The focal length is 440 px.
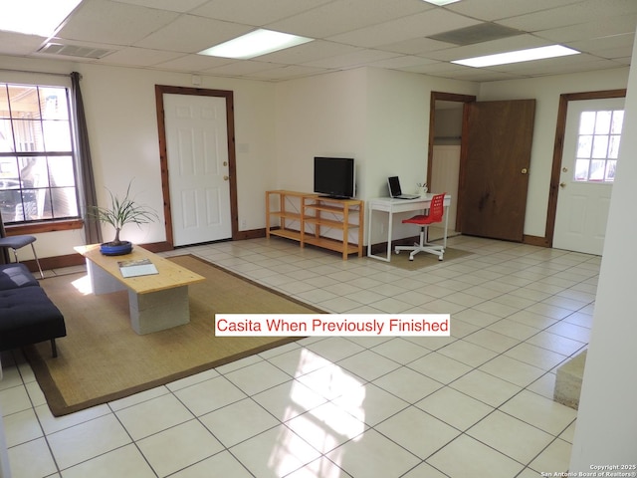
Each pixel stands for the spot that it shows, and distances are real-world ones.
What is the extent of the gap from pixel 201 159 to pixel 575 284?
16.1ft

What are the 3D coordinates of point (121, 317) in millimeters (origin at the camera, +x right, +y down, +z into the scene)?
(-1675, 666, 3764)

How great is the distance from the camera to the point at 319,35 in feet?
12.3

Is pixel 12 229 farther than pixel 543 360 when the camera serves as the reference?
Yes

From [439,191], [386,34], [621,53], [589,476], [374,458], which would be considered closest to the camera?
[589,476]

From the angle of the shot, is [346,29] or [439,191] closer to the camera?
[346,29]

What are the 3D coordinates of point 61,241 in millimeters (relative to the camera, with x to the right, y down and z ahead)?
(-3074, 30, 5277)

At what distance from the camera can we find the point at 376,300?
414 cm

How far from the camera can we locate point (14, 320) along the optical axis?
275 centimetres

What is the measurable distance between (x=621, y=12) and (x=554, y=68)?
101 inches

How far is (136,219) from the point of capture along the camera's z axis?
5727 millimetres

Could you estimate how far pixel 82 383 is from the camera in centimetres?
271

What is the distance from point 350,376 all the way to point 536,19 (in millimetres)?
2911

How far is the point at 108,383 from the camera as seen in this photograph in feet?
8.89

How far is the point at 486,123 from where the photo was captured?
6703 mm

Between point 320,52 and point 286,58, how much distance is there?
1.63 ft

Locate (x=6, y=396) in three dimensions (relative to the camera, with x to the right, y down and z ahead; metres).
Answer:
(-1.82, 0.92, 2.58)

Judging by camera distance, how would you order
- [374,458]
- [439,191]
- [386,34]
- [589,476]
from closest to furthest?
[589,476] → [374,458] → [386,34] → [439,191]

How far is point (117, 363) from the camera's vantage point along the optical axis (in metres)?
2.96

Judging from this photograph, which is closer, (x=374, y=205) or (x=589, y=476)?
(x=589, y=476)

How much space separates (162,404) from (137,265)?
5.04 feet

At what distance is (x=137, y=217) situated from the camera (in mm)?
5754

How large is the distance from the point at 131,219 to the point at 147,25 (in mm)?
2818
